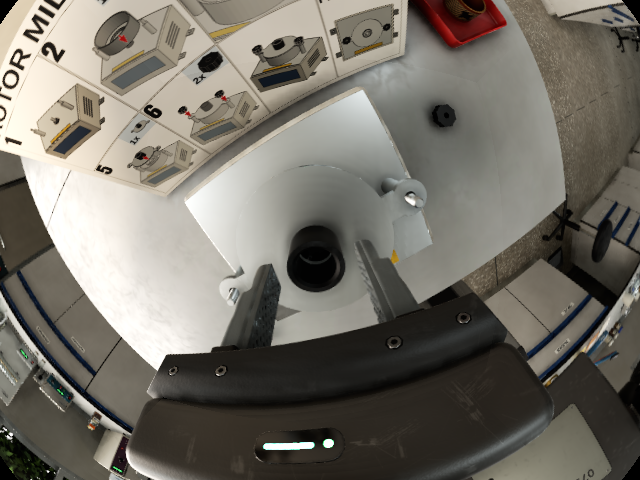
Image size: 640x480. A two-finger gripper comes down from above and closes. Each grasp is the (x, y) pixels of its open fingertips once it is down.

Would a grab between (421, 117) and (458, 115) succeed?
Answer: Yes

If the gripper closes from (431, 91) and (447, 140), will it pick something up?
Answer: Yes

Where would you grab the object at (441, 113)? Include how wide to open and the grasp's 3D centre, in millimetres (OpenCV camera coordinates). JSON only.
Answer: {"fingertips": [[435, 98], [444, 133]], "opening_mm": 55, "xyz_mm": [178, -183, 278]}

